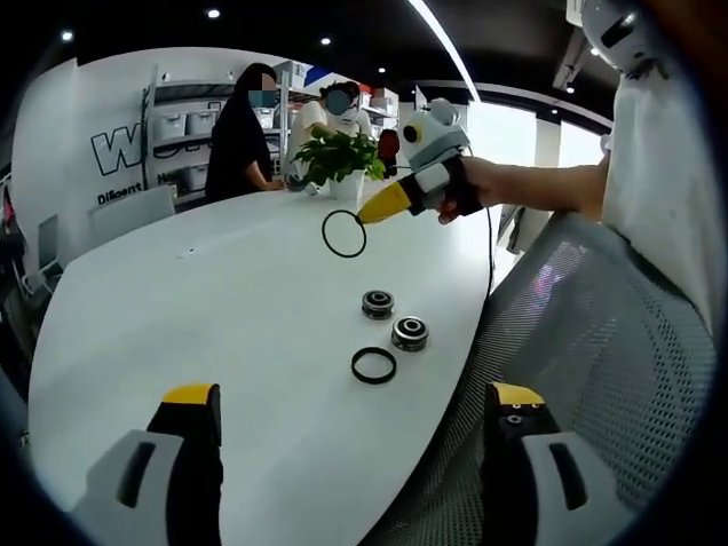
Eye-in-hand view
### is there a potted plant here
Return JSON.
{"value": true}

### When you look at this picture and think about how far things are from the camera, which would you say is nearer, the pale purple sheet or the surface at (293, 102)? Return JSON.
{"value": null}

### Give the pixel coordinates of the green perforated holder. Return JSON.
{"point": null}

